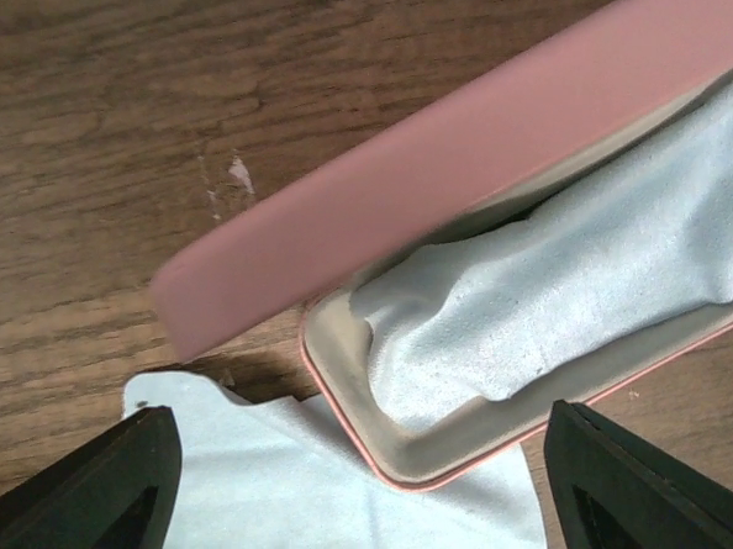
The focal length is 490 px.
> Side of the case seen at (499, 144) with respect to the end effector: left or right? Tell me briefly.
Right.
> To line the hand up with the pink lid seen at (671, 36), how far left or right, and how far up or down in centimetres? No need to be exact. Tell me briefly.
About 4cm right and 7cm up.
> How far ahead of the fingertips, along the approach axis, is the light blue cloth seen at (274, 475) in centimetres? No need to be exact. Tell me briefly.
4cm ahead.
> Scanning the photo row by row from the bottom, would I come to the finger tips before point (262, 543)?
No.
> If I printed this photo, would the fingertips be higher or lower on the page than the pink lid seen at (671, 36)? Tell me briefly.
The fingertips are lower in the photo.
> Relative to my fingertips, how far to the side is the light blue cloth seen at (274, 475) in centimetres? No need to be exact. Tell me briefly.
Maybe 3cm left.
